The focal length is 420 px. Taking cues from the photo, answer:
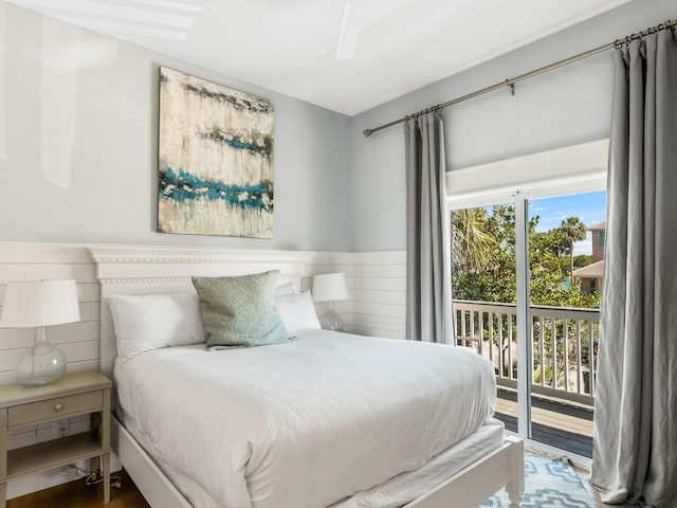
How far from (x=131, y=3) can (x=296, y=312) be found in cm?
213

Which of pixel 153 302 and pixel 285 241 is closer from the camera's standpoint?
pixel 153 302

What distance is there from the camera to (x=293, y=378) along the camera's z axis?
1.69 metres

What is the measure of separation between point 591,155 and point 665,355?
117cm

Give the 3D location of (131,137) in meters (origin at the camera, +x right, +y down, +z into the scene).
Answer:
(-1.37, -0.77, 2.78)

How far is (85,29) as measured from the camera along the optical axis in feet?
8.57

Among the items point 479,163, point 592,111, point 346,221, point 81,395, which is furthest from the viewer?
point 346,221

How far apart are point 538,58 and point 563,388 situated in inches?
86.4

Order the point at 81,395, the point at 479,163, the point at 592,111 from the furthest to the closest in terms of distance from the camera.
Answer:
the point at 479,163 → the point at 592,111 → the point at 81,395

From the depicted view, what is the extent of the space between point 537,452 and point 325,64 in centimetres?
306

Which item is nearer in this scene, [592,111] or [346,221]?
[592,111]

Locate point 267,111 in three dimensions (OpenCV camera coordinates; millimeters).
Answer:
(-589, -1173, 3461)

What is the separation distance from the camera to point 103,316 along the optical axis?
2.54 meters

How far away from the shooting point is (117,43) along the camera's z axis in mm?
2742

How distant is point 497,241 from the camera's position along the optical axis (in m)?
3.09

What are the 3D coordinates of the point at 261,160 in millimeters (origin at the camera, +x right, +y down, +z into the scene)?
(-621, -758, 3400)

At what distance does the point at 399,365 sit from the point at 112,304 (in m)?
1.70

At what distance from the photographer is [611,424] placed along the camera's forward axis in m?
2.28

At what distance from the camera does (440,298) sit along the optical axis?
3.18m

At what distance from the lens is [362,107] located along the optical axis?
12.8 ft

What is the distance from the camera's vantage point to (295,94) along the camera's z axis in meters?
3.63

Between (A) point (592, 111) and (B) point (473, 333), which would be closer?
(A) point (592, 111)

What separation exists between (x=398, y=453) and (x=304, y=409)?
1.40 ft
